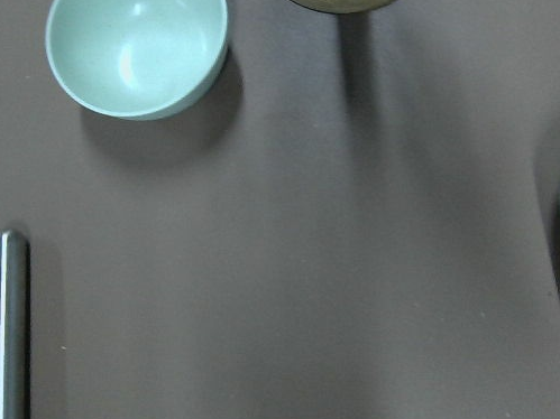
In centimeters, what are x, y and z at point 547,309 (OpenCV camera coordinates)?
(17.6, 6.6, 34.3)

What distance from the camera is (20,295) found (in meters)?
0.39

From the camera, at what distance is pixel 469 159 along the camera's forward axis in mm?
365

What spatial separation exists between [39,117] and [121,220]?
0.382 ft

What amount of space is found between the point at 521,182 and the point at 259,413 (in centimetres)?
24.2

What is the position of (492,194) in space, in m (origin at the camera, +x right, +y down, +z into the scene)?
(0.147, -0.011, 0.359)

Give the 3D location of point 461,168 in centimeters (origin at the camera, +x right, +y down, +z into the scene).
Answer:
(12.8, -2.9, 36.5)

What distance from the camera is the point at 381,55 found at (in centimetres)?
38.7

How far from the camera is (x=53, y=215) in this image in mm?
411

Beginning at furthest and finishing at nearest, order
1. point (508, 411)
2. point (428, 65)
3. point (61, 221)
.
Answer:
point (61, 221) > point (428, 65) > point (508, 411)

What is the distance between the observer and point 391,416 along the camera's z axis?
13.76 inches

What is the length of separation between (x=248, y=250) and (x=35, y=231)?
6.82 inches

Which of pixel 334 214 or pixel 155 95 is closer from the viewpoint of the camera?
pixel 334 214

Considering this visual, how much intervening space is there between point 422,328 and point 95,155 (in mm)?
279

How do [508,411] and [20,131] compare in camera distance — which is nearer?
[508,411]

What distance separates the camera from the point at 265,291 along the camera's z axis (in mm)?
375

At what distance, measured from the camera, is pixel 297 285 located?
0.37 m

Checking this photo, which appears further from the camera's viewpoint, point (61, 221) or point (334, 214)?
point (61, 221)

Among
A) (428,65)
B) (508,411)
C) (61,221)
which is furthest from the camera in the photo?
(61,221)

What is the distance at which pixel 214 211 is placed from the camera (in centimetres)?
39.0

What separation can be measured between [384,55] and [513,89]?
0.312ft

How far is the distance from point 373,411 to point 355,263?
0.10m

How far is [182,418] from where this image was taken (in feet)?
1.22
